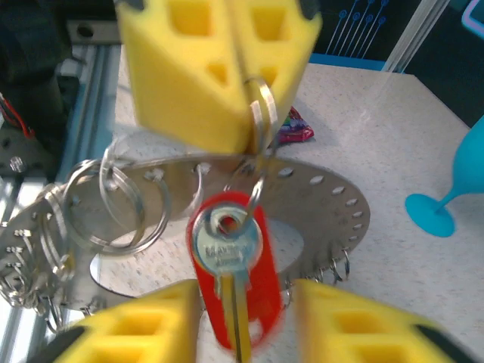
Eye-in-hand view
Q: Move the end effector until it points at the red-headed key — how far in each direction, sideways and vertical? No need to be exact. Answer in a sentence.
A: Shift 0.00 meters to the left and 0.02 meters up.
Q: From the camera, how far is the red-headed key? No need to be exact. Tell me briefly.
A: About 0.08 meters.
